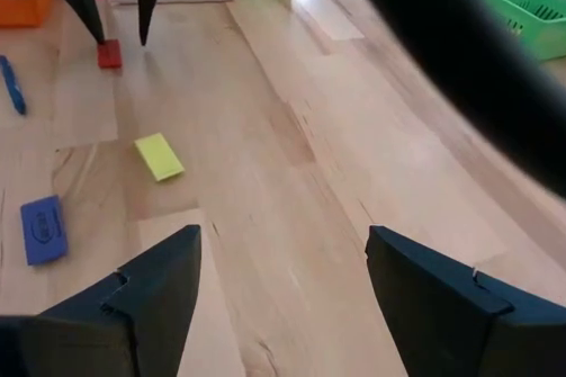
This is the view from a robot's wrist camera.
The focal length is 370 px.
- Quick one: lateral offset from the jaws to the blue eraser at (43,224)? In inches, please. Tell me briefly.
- About 5.4 inches left, I think.
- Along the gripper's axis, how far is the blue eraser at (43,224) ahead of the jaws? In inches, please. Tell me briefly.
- 3.8 inches forward.
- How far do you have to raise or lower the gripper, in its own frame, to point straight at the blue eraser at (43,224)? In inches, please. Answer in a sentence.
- Shift 1.9 inches down.
